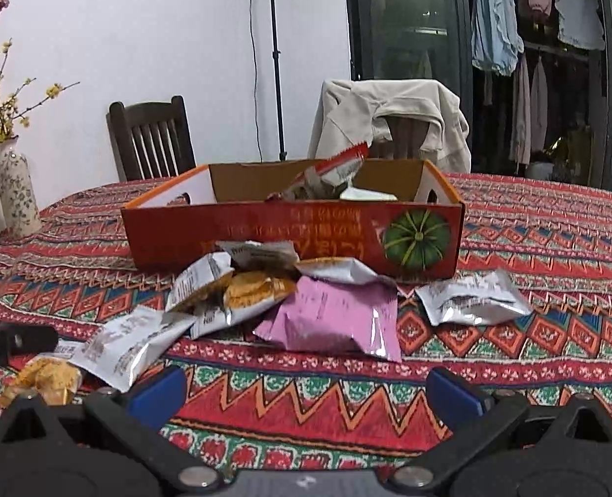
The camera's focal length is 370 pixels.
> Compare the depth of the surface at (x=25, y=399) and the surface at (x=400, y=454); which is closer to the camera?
the surface at (x=25, y=399)
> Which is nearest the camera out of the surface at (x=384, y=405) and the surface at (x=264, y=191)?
the surface at (x=384, y=405)
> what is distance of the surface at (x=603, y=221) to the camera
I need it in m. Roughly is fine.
0.45 m
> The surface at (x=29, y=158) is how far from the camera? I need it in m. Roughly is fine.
0.64 m
